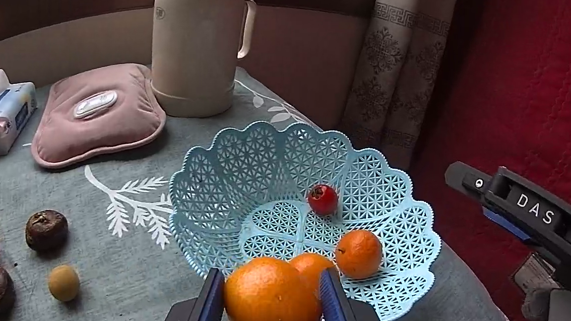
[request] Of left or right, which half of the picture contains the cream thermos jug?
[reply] Left.
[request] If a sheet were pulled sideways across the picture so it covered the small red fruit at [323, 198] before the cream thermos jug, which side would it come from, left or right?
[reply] Right.
